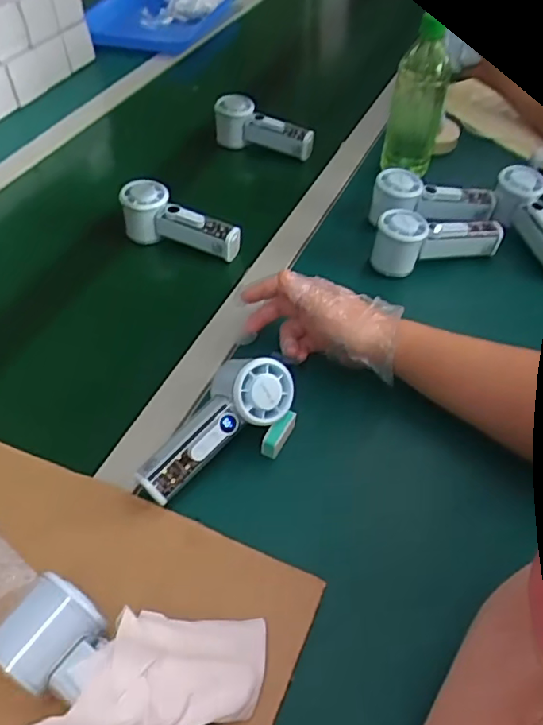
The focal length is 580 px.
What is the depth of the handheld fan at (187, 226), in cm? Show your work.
Opposite edges: (120, 205), (241, 230)
Real size ≈ 15.2 cm
Apparent size = sqrt((241 - 120)^2 + (230 - 205)^2) = 124 px
Distance = focal length * real size / apparent size = 580 * 15.2 / 124 = 71.1 cm
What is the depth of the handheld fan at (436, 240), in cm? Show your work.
Opposite edges: (374, 238), (495, 253)
Real size ≈ 14.6 cm
Apparent size = sqrt((495 - 374)^2 + (253 - 238)^2) = 122 px
Distance = focal length * real size / apparent size = 580 * 14.6 / 122 = 69.4 cm
